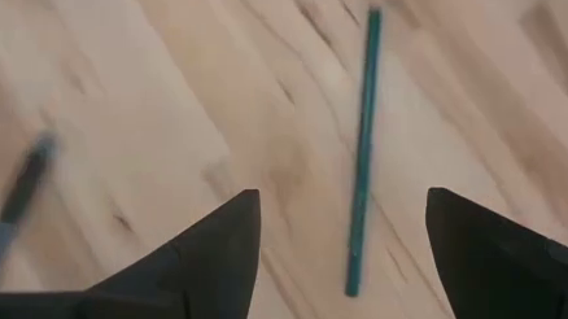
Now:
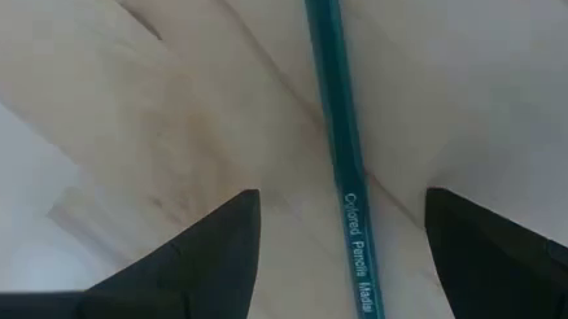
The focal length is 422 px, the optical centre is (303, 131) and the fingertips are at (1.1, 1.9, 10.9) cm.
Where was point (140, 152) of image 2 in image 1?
[265, 150]
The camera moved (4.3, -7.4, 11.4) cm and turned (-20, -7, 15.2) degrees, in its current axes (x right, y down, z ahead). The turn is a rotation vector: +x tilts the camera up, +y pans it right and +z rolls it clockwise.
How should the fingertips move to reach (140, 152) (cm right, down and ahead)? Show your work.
Match in image 1: (265, 150)
Lens distortion: small
With the camera's turn undone = (265, 150) rotated by (20, 7, -15.2) degrees = (302, 3)
Shift in x = 302 - 140 = 162 px
Pixels from centre = 302 - 303 = -1 px
Depth = (focal length · move right - pixels from centre · move ahead) / shift = (422 · 4.3 - (-1) · 11.4) / 162 = (1814.6 - (-11.4)) / 162 = 1826 / 162 = 11.3 cm
Right of the camera = (x - centre x) · depth / focal length = (140 - 303) · 11.3 / 422 = -4.4 cm
Down from the camera = (y - centre y) · depth / focal length = (152 - 131) · 11.3 / 422 = 0.6 cm
Offset = (right, down, depth) - fingertips = (-4.4, 0.6, 11.3) - (1.1, 1.9, 10.9) = (-5.5, -1.3, 0.4) cm
Would the fingertips close on that exact spot? no
